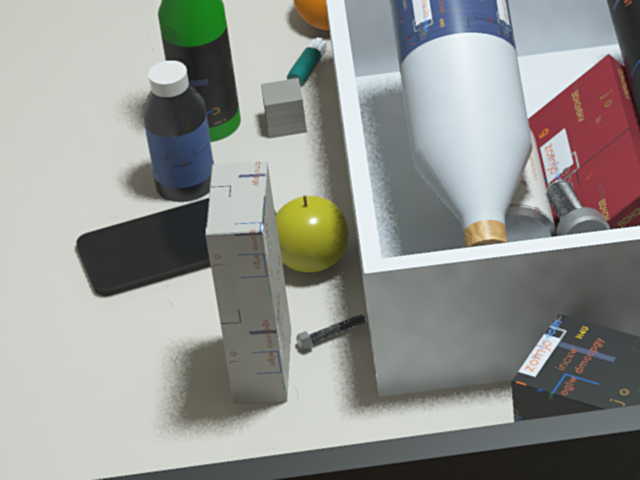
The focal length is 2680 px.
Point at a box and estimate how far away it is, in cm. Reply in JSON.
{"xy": [249, 281], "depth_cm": 188.9}
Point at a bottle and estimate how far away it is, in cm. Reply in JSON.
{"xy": [177, 134], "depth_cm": 210.9}
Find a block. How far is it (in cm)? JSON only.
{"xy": [284, 108], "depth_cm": 218.7}
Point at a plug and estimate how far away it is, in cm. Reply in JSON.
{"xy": [307, 61], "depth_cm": 225.9}
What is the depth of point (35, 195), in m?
2.18
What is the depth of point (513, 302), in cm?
190.9
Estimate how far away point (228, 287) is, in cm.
189.3
